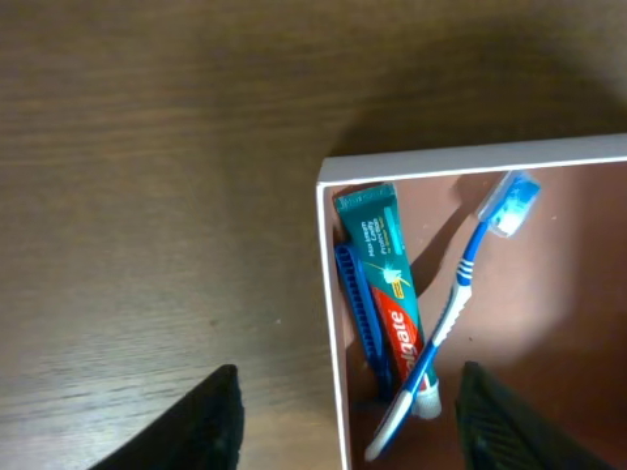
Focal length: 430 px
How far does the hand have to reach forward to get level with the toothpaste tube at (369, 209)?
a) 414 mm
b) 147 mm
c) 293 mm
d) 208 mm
b
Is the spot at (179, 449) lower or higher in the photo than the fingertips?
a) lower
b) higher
a
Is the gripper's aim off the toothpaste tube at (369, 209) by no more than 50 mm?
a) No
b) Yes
b
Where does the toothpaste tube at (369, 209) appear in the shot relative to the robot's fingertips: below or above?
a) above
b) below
a
